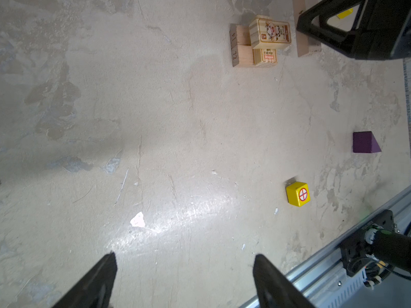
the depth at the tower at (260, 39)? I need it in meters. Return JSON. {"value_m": 0.225}
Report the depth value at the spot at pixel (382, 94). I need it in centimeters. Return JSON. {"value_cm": 47.0}
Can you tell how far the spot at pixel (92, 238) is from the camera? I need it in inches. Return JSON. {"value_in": 7.1}
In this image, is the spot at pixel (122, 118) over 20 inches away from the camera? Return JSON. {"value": false}
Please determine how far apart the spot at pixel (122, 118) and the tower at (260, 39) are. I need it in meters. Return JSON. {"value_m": 0.195}
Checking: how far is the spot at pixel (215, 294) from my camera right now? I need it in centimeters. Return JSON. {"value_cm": 25.9}
